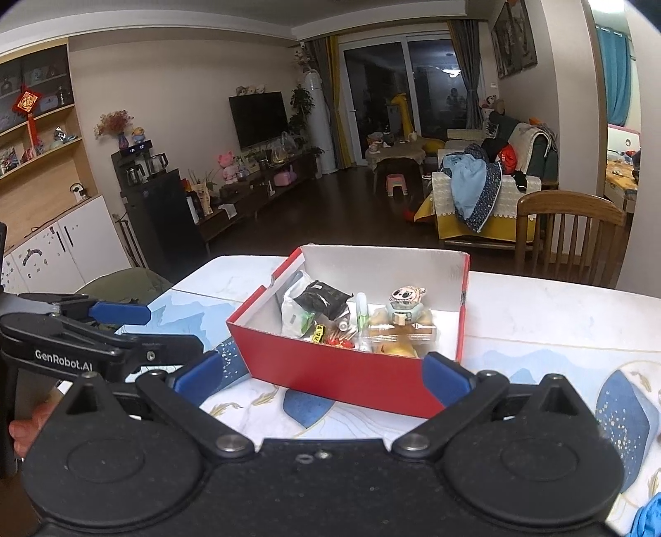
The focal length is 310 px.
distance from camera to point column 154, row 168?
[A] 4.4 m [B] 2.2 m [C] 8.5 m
B
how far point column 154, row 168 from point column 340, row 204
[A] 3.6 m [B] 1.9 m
B
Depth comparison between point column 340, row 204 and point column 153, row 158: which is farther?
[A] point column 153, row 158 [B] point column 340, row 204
B
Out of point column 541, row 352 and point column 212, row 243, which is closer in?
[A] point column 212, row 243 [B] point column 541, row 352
B
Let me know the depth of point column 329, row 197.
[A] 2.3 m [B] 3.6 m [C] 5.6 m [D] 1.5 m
B
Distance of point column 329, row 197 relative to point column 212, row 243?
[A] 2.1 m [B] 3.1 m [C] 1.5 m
C
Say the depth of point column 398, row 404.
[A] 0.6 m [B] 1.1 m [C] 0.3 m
C
